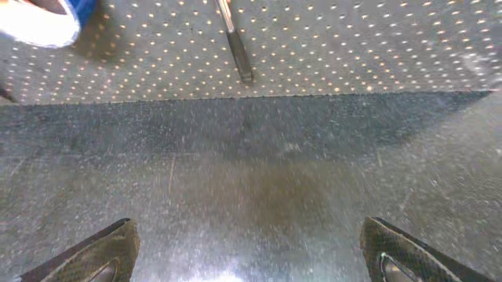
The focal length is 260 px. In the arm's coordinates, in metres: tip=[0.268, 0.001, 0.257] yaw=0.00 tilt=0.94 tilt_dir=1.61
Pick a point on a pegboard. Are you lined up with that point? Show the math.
Pegboard: pixel (370, 46)
Where the gripper would land, going straight down: (260, 252)
Gap right in the picture ≈ 0.141 m
Gap up in the picture ≈ 0.243 m
Picture right, in the arm's axes = (cos(yaw), sin(yaw)) = (cos(0.00), sin(0.00)) = (1.000, 0.000)
Picture up, in the arm's axes = (-sin(yaw), cos(yaw)) = (0.000, 1.000)
Move = gap right × picture right + gap up × picture up = 0.141 × (1.000, 0.000) + 0.243 × (0.000, 1.000) = (0.141, 0.243) m
New position = tip + move = (0.268, 0.001) + (0.141, 0.243) = (0.409, 0.244) m
Distance to move = √(0.141² + 0.243²) = 0.281 m
Lined up (within 0.02 m)? 0.281 ≥ 0.02, so no
